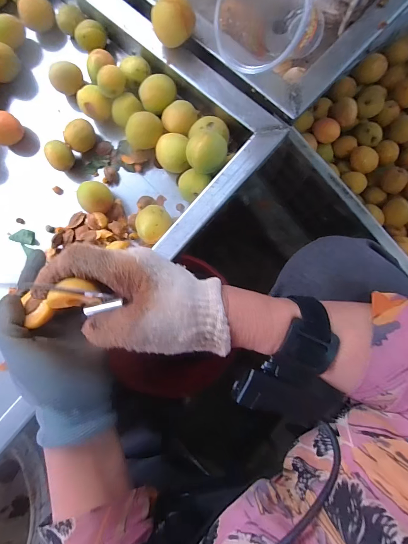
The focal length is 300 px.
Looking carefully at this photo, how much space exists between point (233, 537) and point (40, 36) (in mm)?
600

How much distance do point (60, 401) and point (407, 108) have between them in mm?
676

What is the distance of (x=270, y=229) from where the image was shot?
2.449ft

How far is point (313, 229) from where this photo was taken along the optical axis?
2.275 feet

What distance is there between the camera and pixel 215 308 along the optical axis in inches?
8.56

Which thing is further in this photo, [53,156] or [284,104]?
[53,156]

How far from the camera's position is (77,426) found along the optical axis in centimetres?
23.8

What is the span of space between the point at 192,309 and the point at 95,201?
20.5cm

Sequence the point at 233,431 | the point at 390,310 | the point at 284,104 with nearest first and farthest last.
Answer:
1. the point at 390,310
2. the point at 284,104
3. the point at 233,431

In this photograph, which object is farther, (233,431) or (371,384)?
(233,431)

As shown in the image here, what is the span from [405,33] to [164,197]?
21.85 inches

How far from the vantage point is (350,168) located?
54.5 centimetres

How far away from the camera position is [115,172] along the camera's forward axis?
366 millimetres

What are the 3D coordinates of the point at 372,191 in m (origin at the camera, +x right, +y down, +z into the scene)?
(0.295, -0.145, 0.549)

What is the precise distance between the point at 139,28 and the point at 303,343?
376 millimetres

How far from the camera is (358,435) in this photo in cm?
23.7

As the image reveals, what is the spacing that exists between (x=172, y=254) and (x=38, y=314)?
0.136 meters

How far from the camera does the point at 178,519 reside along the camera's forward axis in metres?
0.285

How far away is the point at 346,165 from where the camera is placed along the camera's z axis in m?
0.549

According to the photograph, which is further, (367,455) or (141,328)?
(367,455)

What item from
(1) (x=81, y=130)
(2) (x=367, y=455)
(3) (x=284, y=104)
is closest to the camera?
(2) (x=367, y=455)

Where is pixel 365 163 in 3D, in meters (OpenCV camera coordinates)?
(0.274, -0.189, 0.527)

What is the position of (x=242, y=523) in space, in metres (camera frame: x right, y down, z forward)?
(0.028, 0.192, 0.247)
